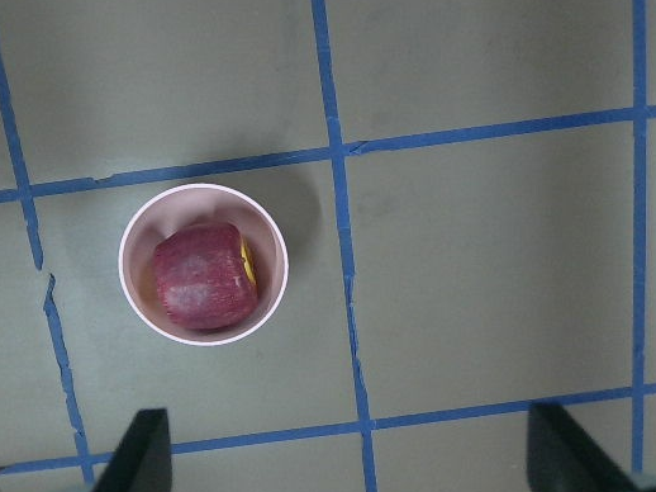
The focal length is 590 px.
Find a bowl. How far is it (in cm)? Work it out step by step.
Location: (176, 208)
Opposite edges: (118, 265), (288, 265)
Apparent size = 288 - 118 = 170 px
Real size ≈ 12.0 cm
Depth = focal length * real size / apparent size = 590 * 12.0 / 170 = 41.6 cm
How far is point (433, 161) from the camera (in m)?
0.453
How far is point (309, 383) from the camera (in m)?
0.492
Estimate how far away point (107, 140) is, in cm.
44.6
